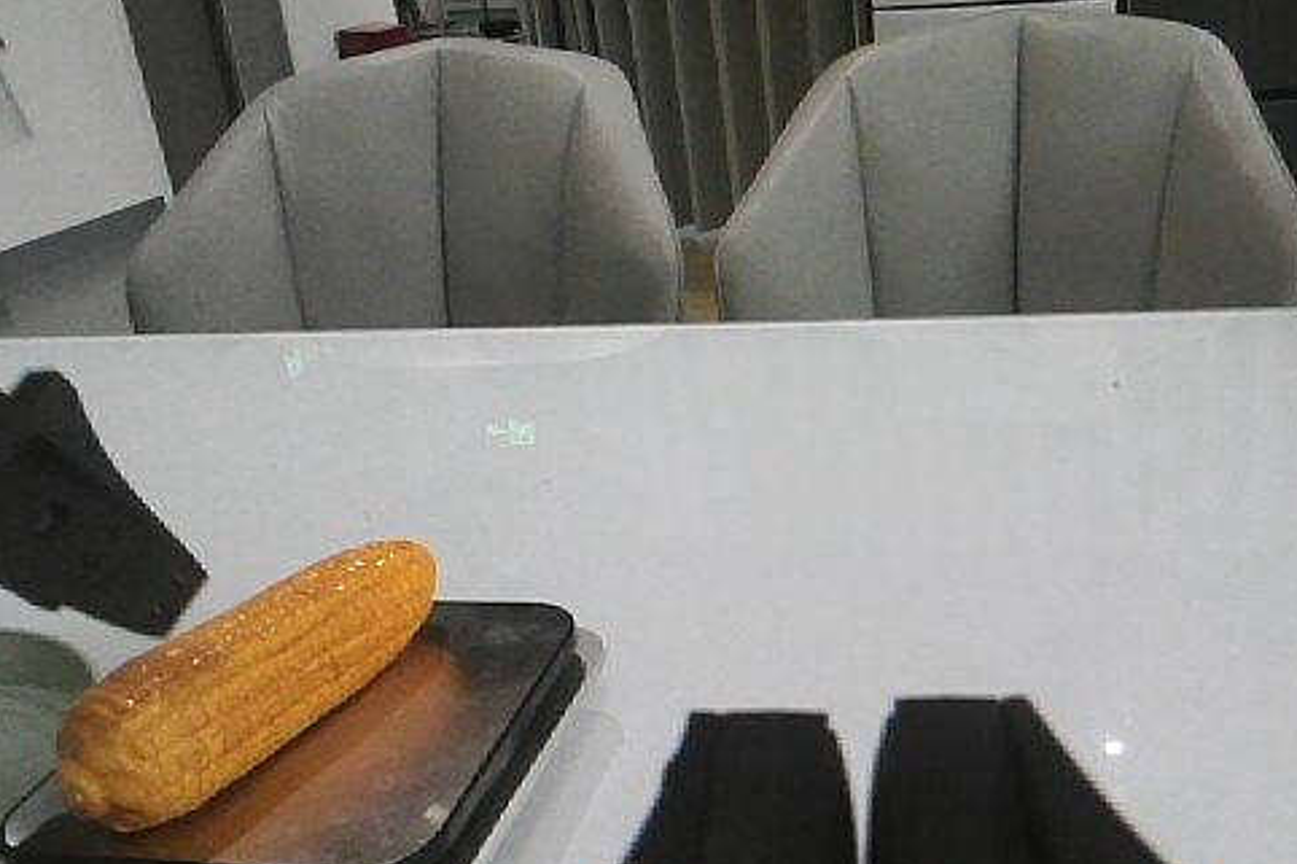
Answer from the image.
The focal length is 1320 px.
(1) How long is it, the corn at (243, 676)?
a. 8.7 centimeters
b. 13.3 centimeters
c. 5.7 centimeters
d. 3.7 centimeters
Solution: b. 13.3 centimeters
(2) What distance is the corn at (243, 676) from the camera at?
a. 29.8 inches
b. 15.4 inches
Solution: b. 15.4 inches
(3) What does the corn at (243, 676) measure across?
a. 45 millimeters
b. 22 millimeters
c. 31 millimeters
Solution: a. 45 millimeters
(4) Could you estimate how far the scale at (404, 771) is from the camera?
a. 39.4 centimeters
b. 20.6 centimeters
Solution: a. 39.4 centimeters
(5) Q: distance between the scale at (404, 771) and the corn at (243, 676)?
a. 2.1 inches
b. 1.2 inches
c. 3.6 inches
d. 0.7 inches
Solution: a. 2.1 inches
